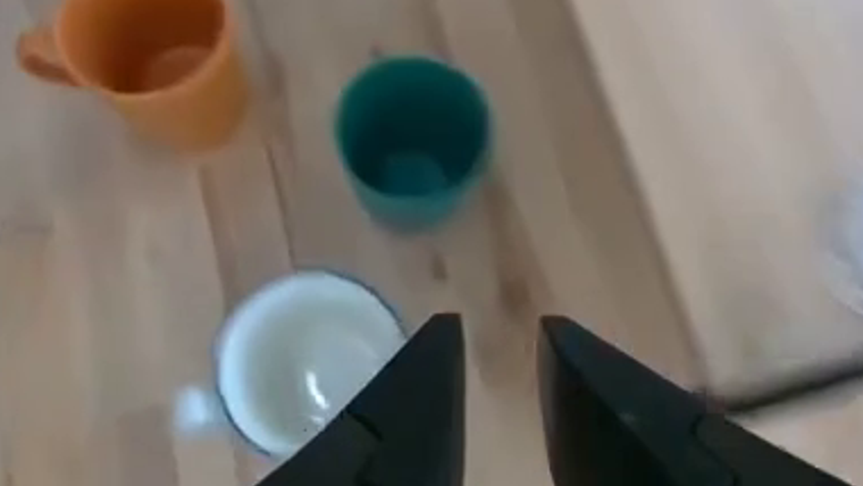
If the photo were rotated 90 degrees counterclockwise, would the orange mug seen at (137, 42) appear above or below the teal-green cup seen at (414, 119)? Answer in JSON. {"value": "below"}
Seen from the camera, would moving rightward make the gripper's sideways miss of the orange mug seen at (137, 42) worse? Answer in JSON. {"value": "yes"}
